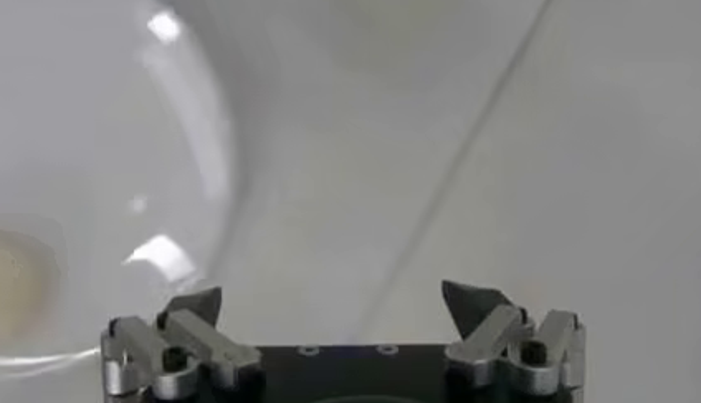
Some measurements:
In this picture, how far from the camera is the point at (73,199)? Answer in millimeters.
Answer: 395 mm
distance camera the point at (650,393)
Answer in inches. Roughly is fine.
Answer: 29 in
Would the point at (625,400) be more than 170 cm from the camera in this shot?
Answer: No
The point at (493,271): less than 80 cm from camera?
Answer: Yes
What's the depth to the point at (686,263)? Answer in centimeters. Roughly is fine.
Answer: 71 cm
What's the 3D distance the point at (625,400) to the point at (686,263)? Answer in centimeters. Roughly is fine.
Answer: 19 cm
